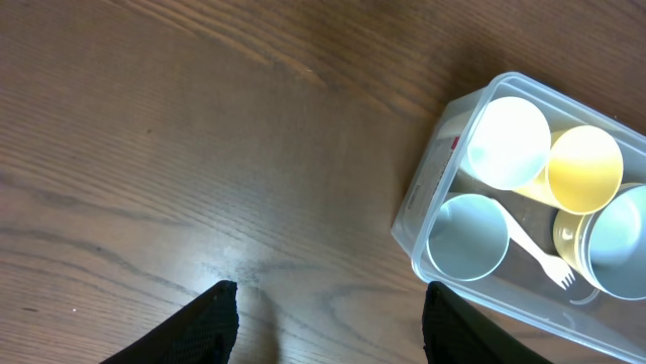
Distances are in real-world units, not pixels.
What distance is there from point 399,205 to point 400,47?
169mm

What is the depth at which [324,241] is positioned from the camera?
0.358 metres

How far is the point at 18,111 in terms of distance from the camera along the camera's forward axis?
1.009 feet

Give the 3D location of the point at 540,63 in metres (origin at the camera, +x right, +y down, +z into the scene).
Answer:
(0.240, -0.133, 0.362)

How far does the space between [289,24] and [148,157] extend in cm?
19.3

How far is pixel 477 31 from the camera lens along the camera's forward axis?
1.150 feet

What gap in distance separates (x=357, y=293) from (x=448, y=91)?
244 mm

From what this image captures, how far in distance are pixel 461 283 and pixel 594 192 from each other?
0.480 feet

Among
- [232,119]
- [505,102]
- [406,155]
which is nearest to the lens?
[505,102]

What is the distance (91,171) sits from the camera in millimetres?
322

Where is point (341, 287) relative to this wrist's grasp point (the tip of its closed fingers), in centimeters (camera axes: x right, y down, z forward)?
(1.9, 8.4, 27.2)

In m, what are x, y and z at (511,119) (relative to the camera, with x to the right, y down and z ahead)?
(0.158, -0.053, 0.276)

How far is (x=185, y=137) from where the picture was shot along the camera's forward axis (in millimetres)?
328

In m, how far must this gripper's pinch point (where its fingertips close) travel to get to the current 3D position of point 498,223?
0.248

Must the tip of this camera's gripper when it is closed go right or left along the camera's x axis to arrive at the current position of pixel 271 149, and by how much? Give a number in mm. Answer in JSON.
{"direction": "left", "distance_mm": 55}

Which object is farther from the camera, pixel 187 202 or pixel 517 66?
pixel 517 66

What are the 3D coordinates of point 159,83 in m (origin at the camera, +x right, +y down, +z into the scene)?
(-0.162, -0.097, 0.320)

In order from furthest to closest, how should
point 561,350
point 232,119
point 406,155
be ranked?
point 561,350
point 406,155
point 232,119

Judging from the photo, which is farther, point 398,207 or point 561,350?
point 561,350

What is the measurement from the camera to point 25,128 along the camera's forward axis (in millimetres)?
310

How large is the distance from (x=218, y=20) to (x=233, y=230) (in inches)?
8.27

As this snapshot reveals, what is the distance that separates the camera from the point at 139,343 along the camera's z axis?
60 mm

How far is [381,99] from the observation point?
34.7 centimetres

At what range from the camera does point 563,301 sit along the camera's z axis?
15.86 inches

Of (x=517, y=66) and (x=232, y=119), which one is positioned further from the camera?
(x=517, y=66)

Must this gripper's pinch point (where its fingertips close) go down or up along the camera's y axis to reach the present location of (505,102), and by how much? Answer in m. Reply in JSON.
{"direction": "up", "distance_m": 0.100}

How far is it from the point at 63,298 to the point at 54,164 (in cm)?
13.8
